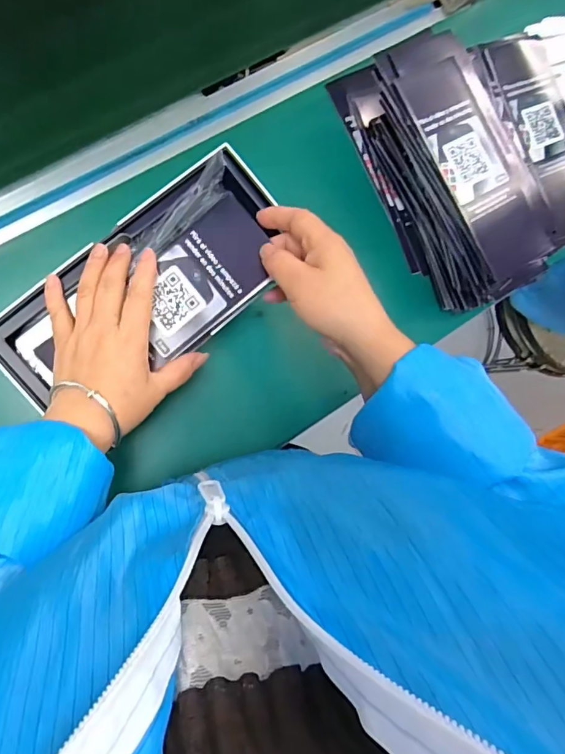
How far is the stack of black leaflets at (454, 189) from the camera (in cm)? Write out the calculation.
Edge pixels: (390, 47), (505, 295)
True size ~ 26.8 cm
Apparent size = sqrt((505 - 390)**2 + (295 - 47)**2) = 273 px
Focal length ~ 490 px
Distance from the camera = focal length * true size / apparent size = 490 * 26.8 / 273 = 48.1 cm
